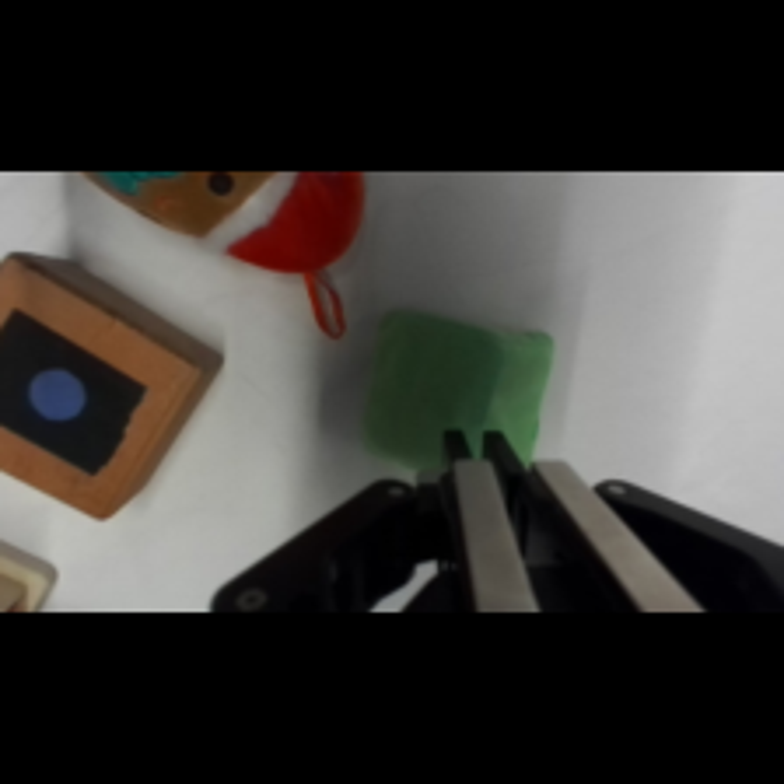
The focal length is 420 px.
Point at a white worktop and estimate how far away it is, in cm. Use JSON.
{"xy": [666, 316], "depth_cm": 24.6}
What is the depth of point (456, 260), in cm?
22.6
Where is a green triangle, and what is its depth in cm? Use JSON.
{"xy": [460, 393], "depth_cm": 19.7}
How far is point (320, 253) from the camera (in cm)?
17.5
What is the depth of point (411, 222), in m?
0.219
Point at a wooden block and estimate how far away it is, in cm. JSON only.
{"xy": [85, 393], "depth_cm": 18.3}
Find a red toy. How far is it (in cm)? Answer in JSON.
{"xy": [302, 222], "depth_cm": 16.5}
